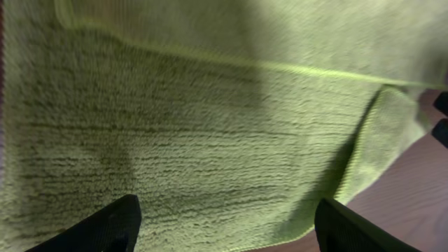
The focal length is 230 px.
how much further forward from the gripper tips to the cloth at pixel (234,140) About 46 millimeters
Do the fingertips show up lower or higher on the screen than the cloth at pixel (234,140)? Lower
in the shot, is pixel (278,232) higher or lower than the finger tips Lower
